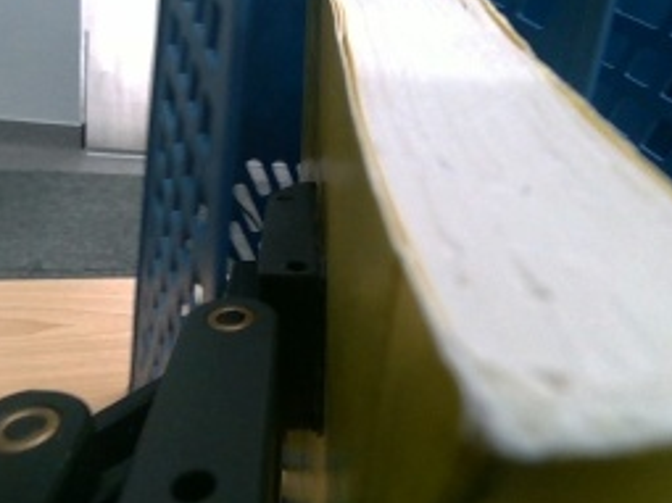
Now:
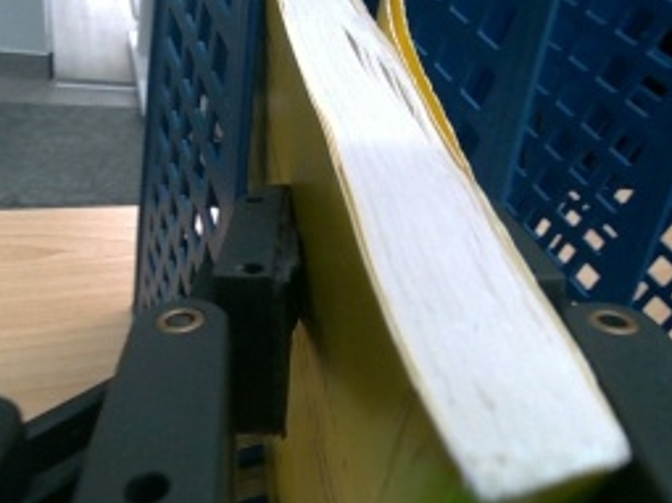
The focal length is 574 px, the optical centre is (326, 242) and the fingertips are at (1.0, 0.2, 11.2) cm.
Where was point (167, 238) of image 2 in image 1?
[165, 306]
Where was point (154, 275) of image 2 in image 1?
[145, 357]
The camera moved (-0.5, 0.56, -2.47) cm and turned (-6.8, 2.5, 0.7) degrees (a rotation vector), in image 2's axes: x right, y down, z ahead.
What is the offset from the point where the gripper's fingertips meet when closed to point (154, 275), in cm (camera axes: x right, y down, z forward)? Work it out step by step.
Match in image 1: (145, 357)
Lens distortion: small
Corrected for the turn = (145, 357) rotated by (6.8, -2.5, -0.7) degrees = (121, 291)
Parallax in x = 121 − 154 = -33 px
Pixels from centre = 121 − 326 = -205 px
Depth = (focal length × move right − pixels from centre × move ahead) ÷ parallax = (574 × (-0.5) − (-205) × (-2.47)) ÷ (-33) = (-287 − 506.35) ÷ (-33) = -793.35 ÷ (-33) = 24.0 cm
Right of the camera = (x − centre x) × depth ÷ focal length = (154 − 326) × 24.0 ÷ 574 = -7.2 cm
Down from the camera = (y − centre y) × depth ÷ focal length = (275 − 242) × 24.0 ÷ 574 = 1.4 cm
From the fingertips = (right, down, depth) − fingertips = (-7.2, 1.4, 24.0) − (1.0, 0.2, 11.2) = (-8.2, 1.2, 12.8) cm
Between the fingers? no
